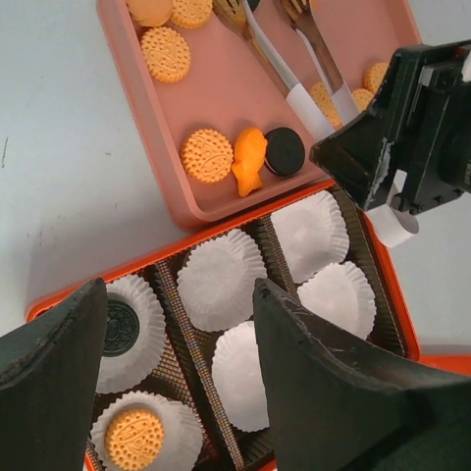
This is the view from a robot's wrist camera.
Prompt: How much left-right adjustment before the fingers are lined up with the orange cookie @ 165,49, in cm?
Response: 1.3 centimetres to the left

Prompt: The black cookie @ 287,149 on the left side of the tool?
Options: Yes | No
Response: No

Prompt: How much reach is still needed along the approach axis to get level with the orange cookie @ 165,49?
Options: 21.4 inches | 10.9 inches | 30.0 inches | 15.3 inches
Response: 10.9 inches

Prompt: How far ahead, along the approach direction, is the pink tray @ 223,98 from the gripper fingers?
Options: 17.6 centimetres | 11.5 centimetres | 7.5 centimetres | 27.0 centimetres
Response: 27.0 centimetres

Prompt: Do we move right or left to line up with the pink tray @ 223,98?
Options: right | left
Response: right

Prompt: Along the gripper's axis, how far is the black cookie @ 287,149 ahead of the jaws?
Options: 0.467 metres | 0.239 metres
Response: 0.239 metres

